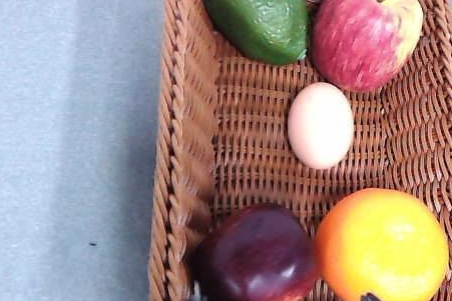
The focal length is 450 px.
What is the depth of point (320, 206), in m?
0.315
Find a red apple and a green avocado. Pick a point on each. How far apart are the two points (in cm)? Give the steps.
Red apple: at (369, 19), depth ≈ 28.2 cm
Green avocado: at (256, 7), depth ≈ 28.8 cm
Difference across the image ≈ 7.1 cm
Depth difference = 28.8 - 28.2 = 0.6 cm
Distance = sqrt(difference across the image^2 + depth difference^2) = sqrt(7.1^2 + 0.6^2) = 7.1 cm
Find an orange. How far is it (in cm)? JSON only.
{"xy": [382, 245], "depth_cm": 24.9}
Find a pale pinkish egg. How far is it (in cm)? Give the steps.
Pixel: (320, 117)
Edge pixels: (320, 82), (320, 168)
Size in pixels = 168 - 82 = 86 px
Actual size ≈ 5.8 cm
Depth = focal length * actual size / size in pixels = 450 * 5.8 / 86 = 30.3 cm
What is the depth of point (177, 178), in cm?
23.6
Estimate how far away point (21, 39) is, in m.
0.305
